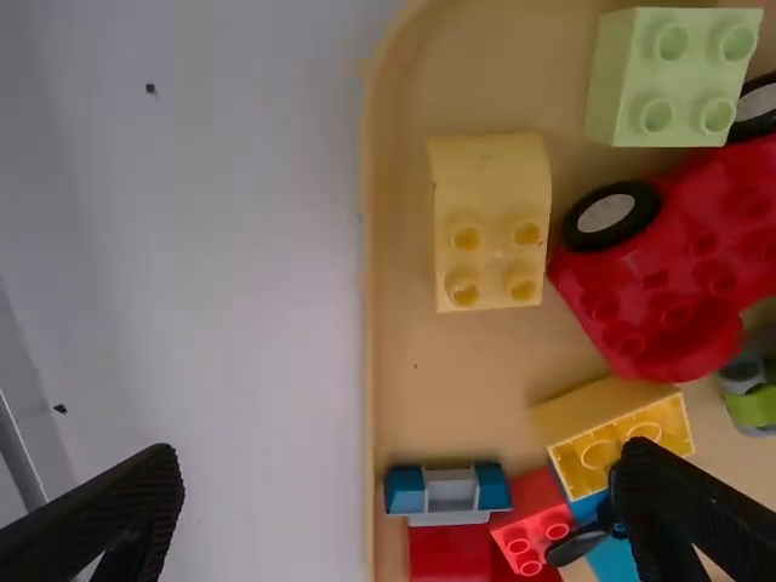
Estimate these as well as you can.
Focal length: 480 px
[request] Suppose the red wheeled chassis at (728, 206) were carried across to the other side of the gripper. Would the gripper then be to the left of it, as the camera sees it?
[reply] no
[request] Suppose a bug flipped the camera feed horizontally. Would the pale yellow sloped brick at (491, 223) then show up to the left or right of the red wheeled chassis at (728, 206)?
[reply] right
